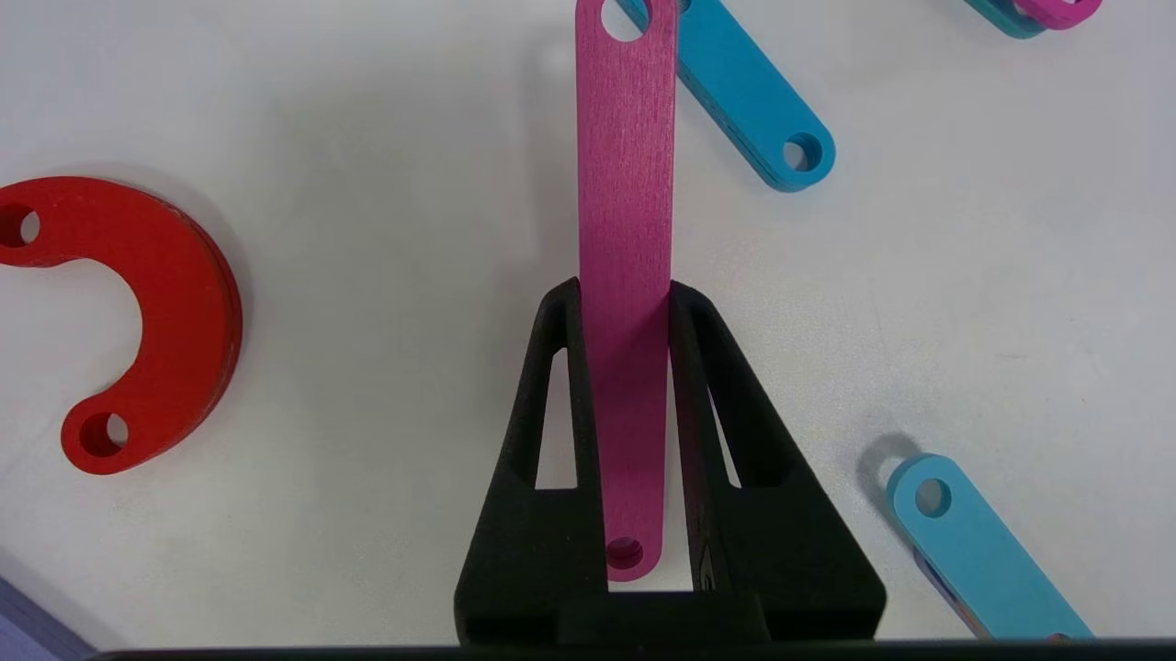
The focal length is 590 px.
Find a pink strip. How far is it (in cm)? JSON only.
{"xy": [622, 70], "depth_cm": 10.7}
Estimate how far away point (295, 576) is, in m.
0.139
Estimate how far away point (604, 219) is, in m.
0.114
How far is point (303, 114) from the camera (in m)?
0.146
